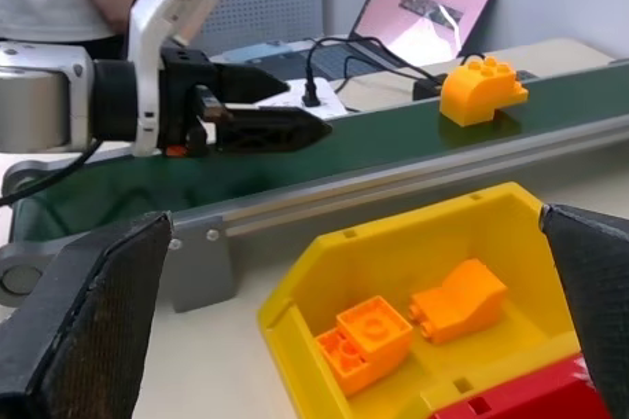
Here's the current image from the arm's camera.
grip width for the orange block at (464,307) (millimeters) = 34
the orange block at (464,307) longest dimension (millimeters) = 55
